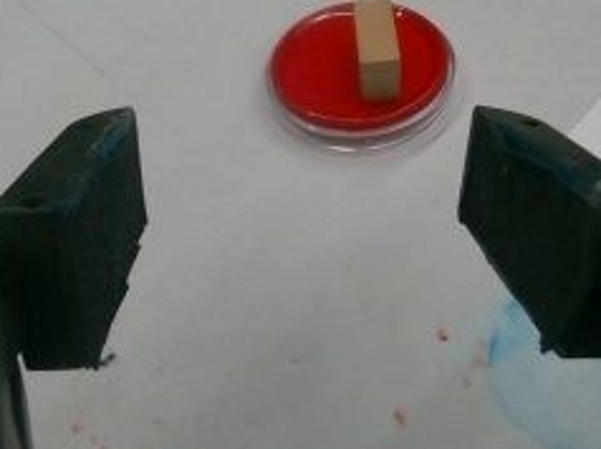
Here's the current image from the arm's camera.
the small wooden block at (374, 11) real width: 15 millimeters
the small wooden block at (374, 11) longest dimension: 40 millimeters
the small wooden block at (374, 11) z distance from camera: 217 millimeters
